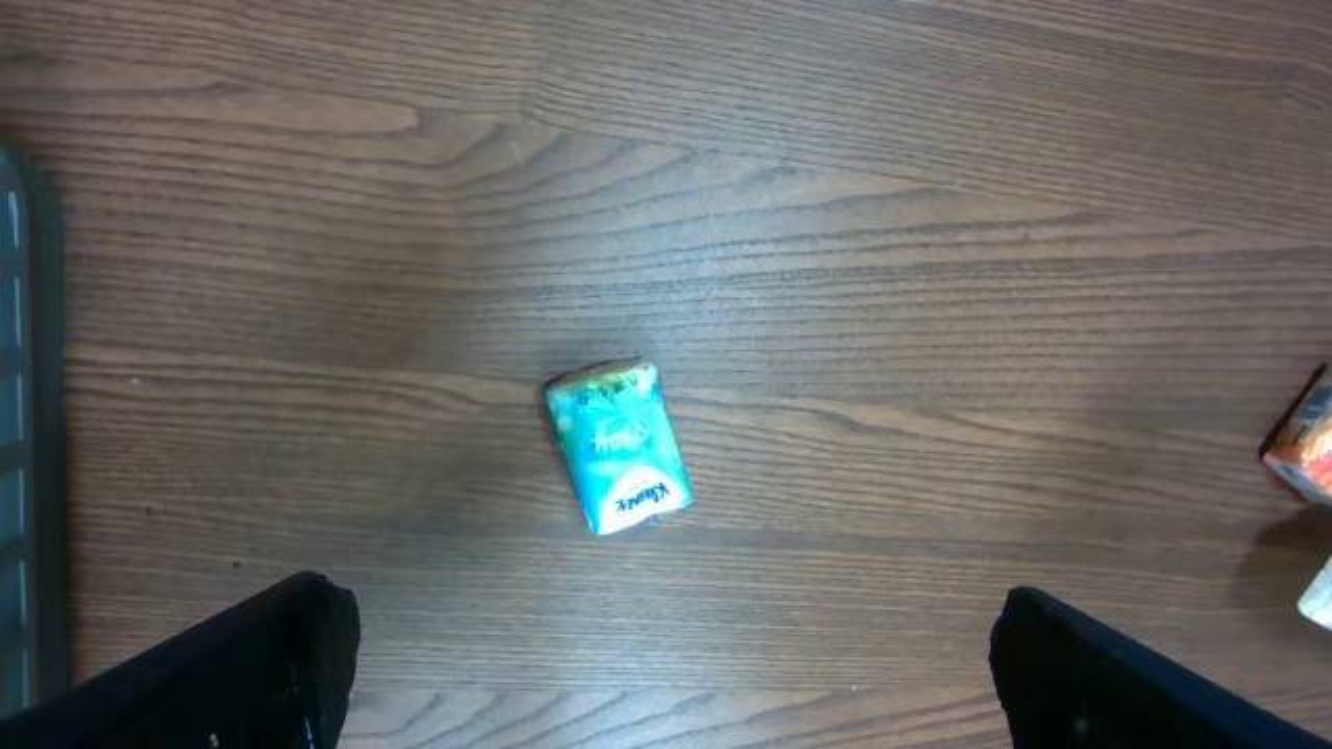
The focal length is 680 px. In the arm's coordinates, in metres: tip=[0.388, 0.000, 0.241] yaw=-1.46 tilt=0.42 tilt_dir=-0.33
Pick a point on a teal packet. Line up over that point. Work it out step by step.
Teal packet: at (608, 406)
Going straight down, the gripper lands at: (577, 416)
Error right in the picture ≈ 0.014 m
Error up in the picture ≈ 0.005 m
Picture right, in the arm's axes = (cos(yaw), sin(yaw)) = (cos(-1.46), sin(-1.46)) = (0.111, -0.994)
Picture up, in the arm's axes = (-sin(yaw), cos(yaw)) = (0.994, 0.111)
Move = error right * picture right + error up * picture up = 0.014 * (0.111, -0.994) + 0.005 * (0.994, 0.111) = (0.007, -0.013) m
New position = tip + move = (0.388, 0.000) + (0.007, -0.013) = (0.395, -0.013) m
Length of the move = sqrt(0.007^2 + (-0.013)^2) = 0.015 m
Lined up already (within 0.02 m)? 0.015 < 0.02, so yes
